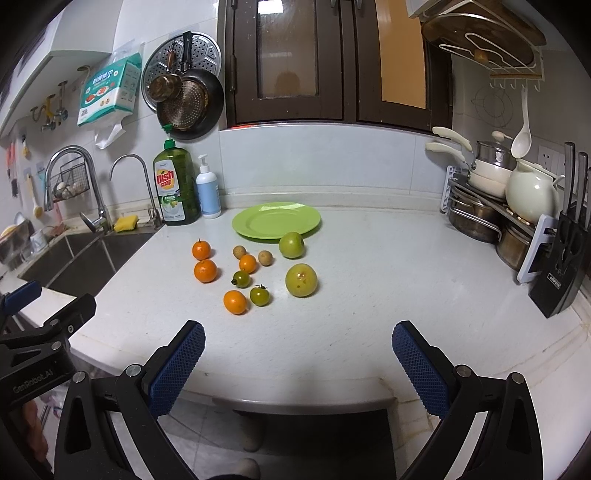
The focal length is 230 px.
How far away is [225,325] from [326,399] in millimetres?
171

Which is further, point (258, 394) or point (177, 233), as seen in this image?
point (177, 233)

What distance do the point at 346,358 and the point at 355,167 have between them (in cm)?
54.6

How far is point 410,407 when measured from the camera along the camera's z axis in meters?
0.184

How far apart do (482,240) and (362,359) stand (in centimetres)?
53.4

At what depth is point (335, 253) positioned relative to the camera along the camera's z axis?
45.4 centimetres

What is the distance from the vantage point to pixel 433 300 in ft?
1.070

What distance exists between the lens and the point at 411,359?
84 mm

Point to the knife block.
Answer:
(563,269)

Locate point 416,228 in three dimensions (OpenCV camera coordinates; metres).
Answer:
(0.317, -0.070, 0.556)

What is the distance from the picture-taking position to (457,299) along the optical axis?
32.1cm

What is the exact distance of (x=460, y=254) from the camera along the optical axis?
443 millimetres

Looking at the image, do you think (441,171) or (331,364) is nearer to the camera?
(331,364)

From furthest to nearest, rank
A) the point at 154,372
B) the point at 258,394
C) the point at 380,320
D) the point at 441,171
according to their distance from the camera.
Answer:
the point at 441,171, the point at 380,320, the point at 258,394, the point at 154,372

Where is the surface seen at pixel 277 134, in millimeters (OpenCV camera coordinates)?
(-59, -336, 581)

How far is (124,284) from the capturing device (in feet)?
1.203

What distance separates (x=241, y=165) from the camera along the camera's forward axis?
0.632m

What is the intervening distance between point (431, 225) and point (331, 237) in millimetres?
322
